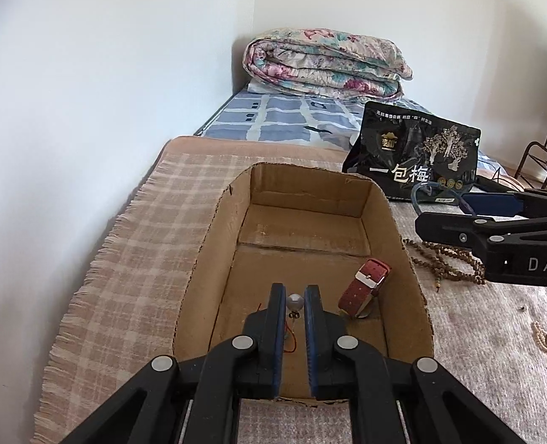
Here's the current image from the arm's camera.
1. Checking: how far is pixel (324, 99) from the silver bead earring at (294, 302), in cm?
104.9
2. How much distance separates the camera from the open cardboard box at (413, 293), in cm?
18.2
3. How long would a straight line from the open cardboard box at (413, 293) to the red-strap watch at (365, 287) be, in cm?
4.2
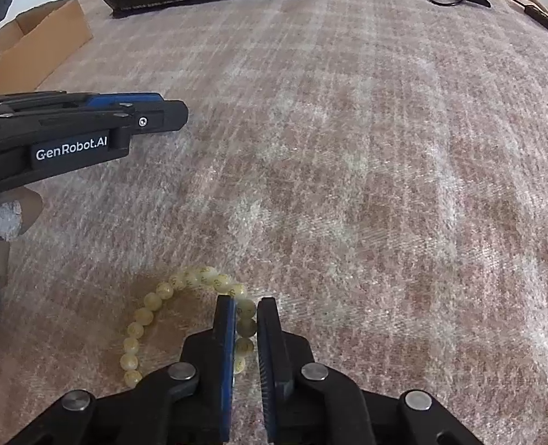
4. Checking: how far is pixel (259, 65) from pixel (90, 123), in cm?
15.9
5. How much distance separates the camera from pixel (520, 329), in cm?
11.5
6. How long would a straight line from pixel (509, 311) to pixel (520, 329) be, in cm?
1.0
